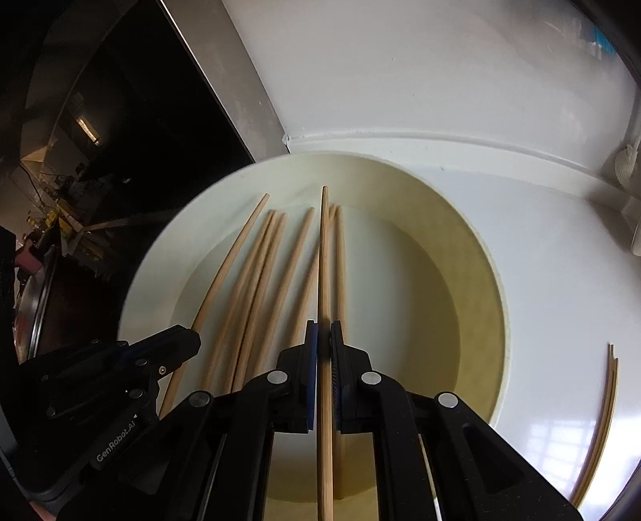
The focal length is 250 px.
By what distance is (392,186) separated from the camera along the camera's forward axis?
6.60 inches

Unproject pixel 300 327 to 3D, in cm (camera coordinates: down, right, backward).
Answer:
(4.0, -1.6, -17.5)

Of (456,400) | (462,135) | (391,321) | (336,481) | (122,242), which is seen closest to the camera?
(456,400)

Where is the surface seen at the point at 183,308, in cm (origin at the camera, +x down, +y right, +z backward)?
(3.7, -13.9, -21.6)

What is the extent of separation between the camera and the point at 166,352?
0.112 metres

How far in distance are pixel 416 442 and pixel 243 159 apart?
0.843 feet

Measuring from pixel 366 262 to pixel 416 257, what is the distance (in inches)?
1.56

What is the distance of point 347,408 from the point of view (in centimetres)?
6.9

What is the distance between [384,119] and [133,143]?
0.310m

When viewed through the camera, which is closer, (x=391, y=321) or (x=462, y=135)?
(x=391, y=321)

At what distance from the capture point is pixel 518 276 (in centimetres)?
17.2

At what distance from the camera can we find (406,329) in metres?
0.158

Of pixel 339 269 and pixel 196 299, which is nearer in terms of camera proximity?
pixel 339 269

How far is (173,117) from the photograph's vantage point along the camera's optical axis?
0.573 ft

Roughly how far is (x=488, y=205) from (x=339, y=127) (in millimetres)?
189

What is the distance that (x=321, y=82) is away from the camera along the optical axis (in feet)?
0.666

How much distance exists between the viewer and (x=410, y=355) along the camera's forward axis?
150mm

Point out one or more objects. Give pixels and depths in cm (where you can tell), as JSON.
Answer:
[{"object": "round cream basin", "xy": [472, 249], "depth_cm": 12.0}, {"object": "white counter", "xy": [561, 281]}]
